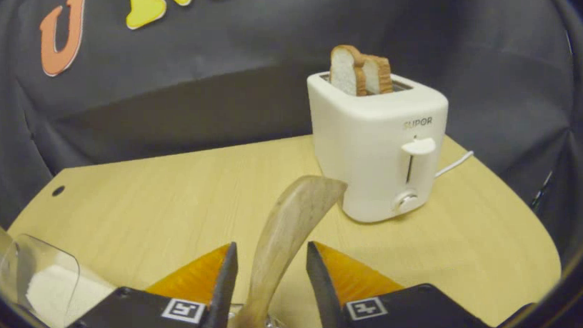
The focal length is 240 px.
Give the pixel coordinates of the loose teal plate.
Not in this picture.
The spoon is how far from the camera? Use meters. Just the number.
0.11
